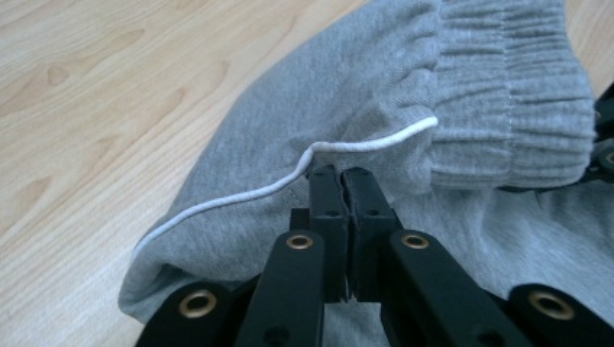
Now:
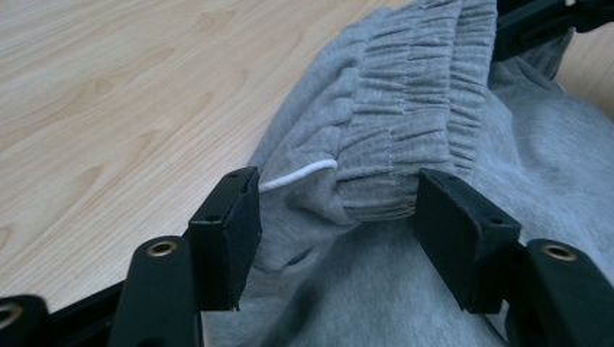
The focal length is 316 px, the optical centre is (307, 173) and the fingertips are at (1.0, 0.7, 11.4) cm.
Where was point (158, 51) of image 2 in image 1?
[125, 32]
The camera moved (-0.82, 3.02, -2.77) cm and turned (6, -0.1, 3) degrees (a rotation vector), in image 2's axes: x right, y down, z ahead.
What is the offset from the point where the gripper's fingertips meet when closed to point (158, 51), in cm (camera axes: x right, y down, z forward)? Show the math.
In image 1: (125, 32)
Lens distortion: small
Corrected for the turn = (125, 32) rotated by (-6, 0.1, -3) degrees = (127, 79)
Shift in x = 127 − 158 = -31 px
Pixels from centre = 127 − 307 = -180 px
Depth = (focal length × move right − pixels from centre × move ahead) ÷ shift = (316 × (-0.82) − (-180) × (-2.77)) ÷ (-31) = (-259.12 − 498.6) ÷ (-31) = -757.72 ÷ (-31) = 24.4 cm
Right of the camera ≈ -11.7 cm
Down from the camera ≈ -9.6 cm
From the fingertips = (right, down, depth) − fingertips = (-11.7, -9.6, 24.4) − (1.0, 0.7, 11.4) = (-12.7, -10.3, 13.0) cm
Between the fingers? no
